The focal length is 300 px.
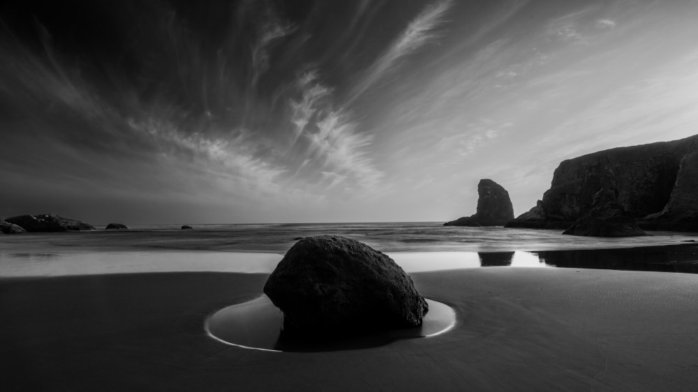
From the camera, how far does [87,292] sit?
19.5 ft

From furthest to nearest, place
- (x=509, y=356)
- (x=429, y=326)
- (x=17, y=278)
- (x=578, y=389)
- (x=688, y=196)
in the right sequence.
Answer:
(x=688, y=196), (x=17, y=278), (x=429, y=326), (x=509, y=356), (x=578, y=389)

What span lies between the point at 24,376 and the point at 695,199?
150 feet

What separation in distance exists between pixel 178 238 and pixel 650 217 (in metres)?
50.0

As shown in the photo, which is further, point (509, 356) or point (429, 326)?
point (429, 326)

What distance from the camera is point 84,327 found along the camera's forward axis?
390cm

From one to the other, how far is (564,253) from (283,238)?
21197 mm

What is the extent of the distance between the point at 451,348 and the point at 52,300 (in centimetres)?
657

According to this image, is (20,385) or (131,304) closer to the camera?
(20,385)

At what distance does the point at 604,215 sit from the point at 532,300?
30.3m

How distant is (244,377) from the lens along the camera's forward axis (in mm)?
2613

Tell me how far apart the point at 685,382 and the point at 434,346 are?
1981 millimetres

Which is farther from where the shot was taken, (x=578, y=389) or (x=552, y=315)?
(x=552, y=315)

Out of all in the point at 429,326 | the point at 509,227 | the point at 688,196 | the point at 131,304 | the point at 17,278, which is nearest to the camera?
the point at 429,326

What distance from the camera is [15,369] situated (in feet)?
8.96

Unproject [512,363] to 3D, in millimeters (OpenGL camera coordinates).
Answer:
(1531, -1564, -2824)

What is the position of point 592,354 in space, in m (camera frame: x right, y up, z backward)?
(2.39, -1.55, -2.95)

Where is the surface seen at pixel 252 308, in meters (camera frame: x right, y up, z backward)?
(-1.58, -1.85, -4.95)

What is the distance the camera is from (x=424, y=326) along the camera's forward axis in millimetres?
4004

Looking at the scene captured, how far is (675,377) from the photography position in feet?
8.27

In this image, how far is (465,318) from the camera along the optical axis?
429cm

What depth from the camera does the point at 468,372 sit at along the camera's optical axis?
105 inches

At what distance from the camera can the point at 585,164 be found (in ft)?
161
